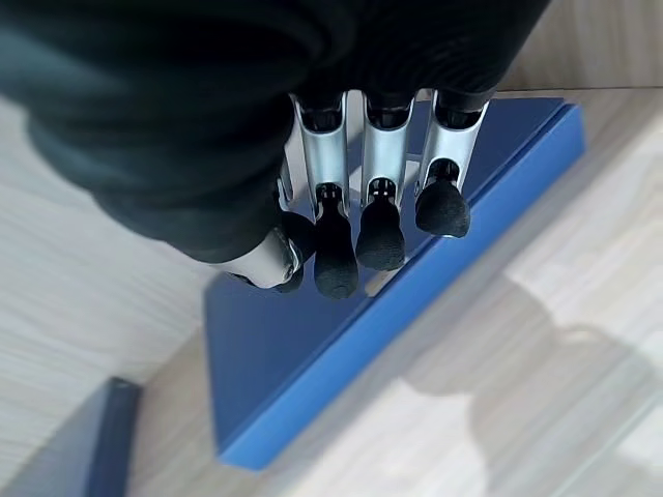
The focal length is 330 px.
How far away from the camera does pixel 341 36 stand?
6.4 cm

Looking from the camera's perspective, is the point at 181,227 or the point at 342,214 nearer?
the point at 181,227

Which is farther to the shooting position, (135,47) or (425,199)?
(425,199)

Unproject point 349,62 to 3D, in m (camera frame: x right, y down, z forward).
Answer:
(0.008, -0.045, 0.074)

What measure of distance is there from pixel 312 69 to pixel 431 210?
0.228 ft

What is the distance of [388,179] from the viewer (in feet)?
0.416

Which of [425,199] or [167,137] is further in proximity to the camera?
[425,199]

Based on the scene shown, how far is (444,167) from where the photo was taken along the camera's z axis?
0.125 meters

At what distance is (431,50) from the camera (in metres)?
0.069

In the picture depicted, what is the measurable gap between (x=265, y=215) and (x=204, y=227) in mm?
19

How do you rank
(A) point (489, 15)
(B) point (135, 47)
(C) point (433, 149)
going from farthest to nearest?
1. (C) point (433, 149)
2. (A) point (489, 15)
3. (B) point (135, 47)

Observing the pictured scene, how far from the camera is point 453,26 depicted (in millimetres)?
65

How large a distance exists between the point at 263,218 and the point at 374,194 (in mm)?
58

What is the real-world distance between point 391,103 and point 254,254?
0.058 m

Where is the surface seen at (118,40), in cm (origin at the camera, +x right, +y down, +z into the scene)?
(-2.5, -2.8, 4.2)

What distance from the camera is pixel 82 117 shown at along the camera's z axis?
0.047m

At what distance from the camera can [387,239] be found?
121 mm

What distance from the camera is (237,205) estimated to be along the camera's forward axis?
0.232ft

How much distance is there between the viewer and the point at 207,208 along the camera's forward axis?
0.066m

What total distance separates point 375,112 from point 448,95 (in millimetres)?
21

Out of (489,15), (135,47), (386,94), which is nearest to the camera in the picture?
(135,47)

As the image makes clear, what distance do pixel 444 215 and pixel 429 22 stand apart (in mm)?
64

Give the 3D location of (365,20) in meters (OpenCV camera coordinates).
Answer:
(0.010, -0.048, 0.065)
